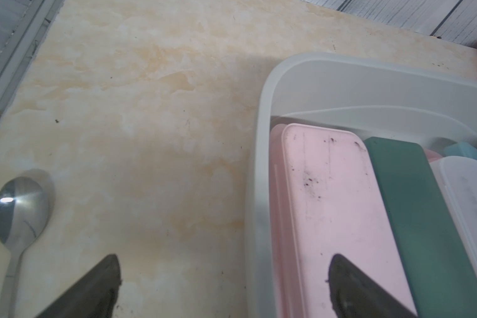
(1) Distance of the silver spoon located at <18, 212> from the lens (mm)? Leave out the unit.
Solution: 152
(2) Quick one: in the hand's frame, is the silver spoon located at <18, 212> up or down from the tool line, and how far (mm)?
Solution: 25 down
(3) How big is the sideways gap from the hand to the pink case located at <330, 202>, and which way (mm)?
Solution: 85 right
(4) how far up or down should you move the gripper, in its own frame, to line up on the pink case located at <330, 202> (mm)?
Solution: 23 down
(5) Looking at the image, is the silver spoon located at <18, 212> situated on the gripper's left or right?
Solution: left
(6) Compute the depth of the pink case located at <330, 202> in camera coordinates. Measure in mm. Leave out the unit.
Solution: 157
